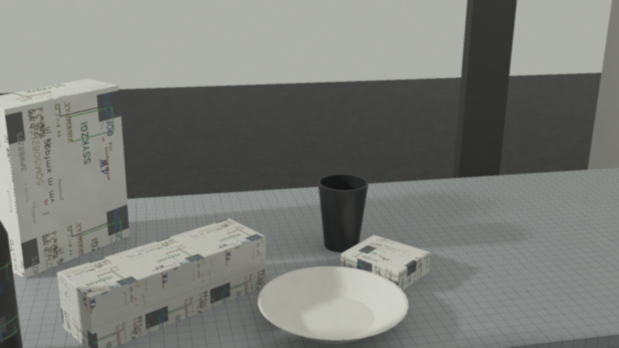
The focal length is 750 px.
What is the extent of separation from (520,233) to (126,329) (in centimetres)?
57.5

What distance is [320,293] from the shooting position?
2.906 feet

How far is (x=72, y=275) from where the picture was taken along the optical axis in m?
0.788

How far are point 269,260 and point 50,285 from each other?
0.272m

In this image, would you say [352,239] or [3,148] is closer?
[3,148]

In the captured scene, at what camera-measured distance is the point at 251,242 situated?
2.878ft

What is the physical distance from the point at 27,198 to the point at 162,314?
234 millimetres

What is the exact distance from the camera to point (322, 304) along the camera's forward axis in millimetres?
866

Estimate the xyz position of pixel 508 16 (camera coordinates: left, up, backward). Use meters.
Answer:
(-0.477, 0.377, -1.811)

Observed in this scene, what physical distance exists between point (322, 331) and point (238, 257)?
13.4 cm

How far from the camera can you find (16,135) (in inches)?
34.35

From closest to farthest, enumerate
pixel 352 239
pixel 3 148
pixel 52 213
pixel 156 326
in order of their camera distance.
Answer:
pixel 156 326, pixel 3 148, pixel 52 213, pixel 352 239

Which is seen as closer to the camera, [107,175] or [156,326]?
[156,326]

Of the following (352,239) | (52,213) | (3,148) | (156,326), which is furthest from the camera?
(352,239)

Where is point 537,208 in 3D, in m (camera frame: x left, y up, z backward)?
(-0.353, -0.053, -1.167)

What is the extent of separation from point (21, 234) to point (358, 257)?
0.407 m

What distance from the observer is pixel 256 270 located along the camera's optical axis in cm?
89.4

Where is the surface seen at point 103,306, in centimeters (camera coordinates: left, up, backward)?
(20.7, -13.3, -76.0)

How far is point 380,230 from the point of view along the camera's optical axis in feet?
3.531

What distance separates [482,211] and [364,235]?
0.689 feet

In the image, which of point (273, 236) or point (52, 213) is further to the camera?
point (273, 236)

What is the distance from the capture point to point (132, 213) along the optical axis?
112.5 centimetres

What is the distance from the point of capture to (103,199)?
99.7 cm
